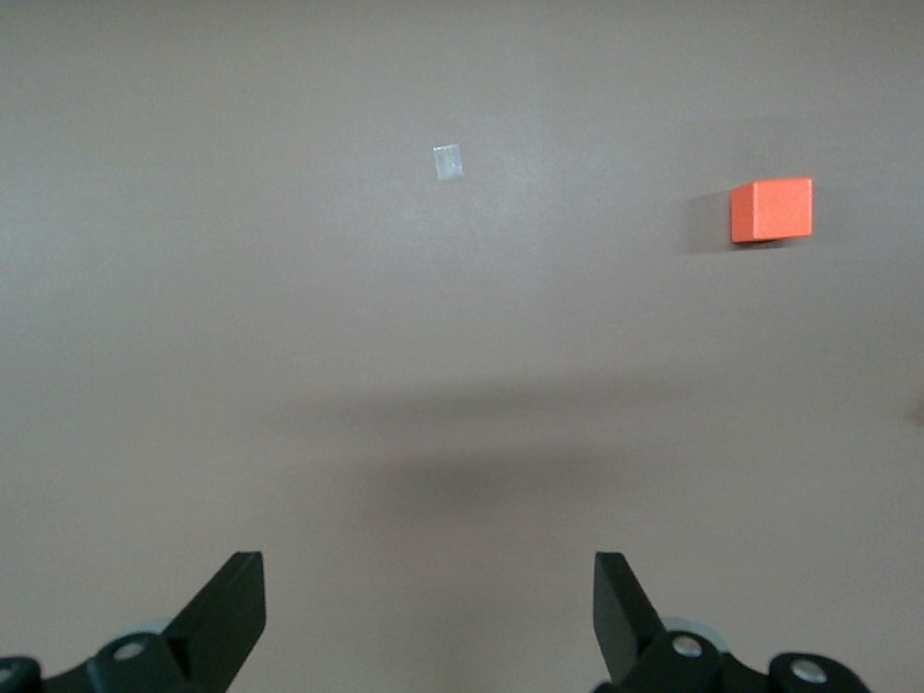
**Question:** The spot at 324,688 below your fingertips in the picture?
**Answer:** yes

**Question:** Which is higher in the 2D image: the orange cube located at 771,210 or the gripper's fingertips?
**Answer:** the orange cube located at 771,210

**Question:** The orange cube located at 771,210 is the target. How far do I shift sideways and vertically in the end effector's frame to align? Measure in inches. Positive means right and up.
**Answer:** (+10.5, +6.1)

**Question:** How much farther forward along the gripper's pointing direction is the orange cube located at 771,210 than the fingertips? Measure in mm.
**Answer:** 321

